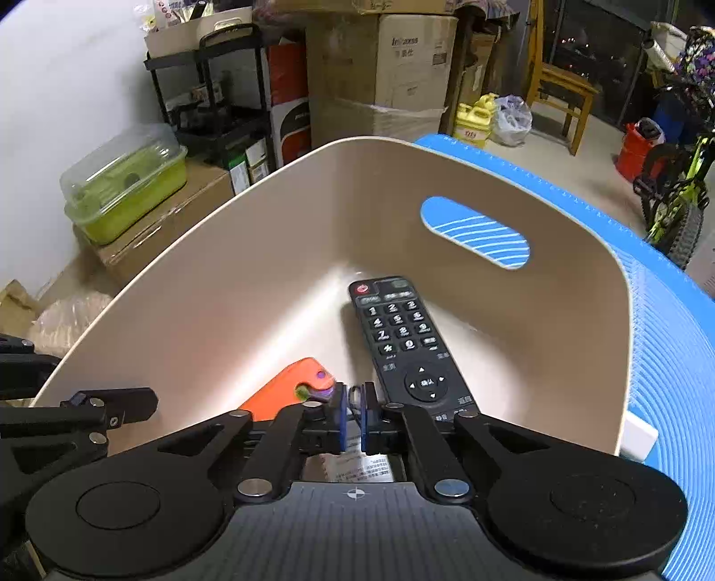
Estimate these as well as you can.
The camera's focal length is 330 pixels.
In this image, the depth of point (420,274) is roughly 256 mm.
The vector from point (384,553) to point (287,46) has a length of 1002 mm.
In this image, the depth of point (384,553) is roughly 41 mm.
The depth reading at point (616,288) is 139 mm.
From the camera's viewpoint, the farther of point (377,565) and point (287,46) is point (287,46).
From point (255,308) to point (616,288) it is 219 mm.
